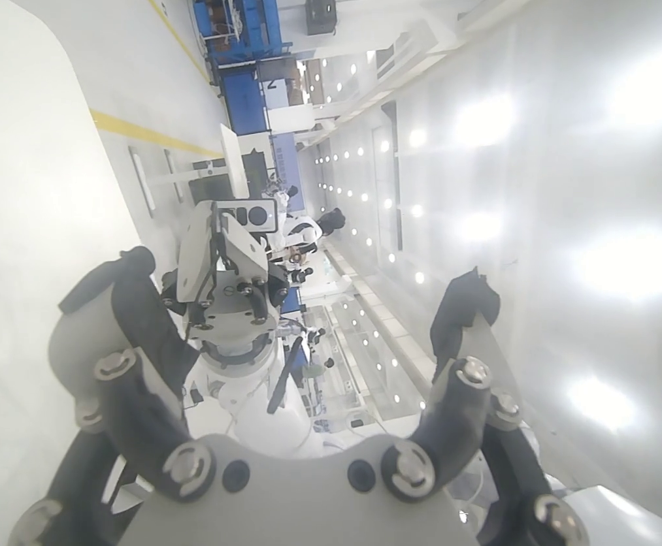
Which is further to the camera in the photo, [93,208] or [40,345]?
[93,208]

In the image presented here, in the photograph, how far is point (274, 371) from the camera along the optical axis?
31.3cm

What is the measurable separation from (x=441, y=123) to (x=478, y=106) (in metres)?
0.684

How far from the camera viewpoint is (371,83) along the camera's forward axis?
654.8cm

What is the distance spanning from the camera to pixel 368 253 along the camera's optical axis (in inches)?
300.51

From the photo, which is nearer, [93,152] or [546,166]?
[93,152]

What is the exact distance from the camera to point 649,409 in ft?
14.229

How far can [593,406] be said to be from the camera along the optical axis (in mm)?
4897

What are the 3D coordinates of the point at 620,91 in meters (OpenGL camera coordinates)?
(3.623, 2.300, -3.977)

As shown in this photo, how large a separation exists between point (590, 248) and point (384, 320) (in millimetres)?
3818

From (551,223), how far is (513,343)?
2.215 m

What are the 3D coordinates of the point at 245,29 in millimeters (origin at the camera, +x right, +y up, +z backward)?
(-1544, 4345, -4986)

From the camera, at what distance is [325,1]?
5.249 m

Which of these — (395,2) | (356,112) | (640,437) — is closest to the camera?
(640,437)

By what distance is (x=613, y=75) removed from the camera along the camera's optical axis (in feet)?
13.150

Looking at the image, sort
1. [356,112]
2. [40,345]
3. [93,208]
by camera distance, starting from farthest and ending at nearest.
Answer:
1. [356,112]
2. [93,208]
3. [40,345]

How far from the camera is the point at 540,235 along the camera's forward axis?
4982 millimetres

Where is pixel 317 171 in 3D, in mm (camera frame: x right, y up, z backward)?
(-366, 2474, -6980)

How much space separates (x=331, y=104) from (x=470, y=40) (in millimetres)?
2772

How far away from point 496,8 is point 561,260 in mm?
4142

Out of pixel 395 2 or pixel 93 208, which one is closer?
pixel 93 208

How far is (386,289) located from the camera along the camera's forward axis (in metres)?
7.590

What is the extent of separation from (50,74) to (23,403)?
428 millimetres
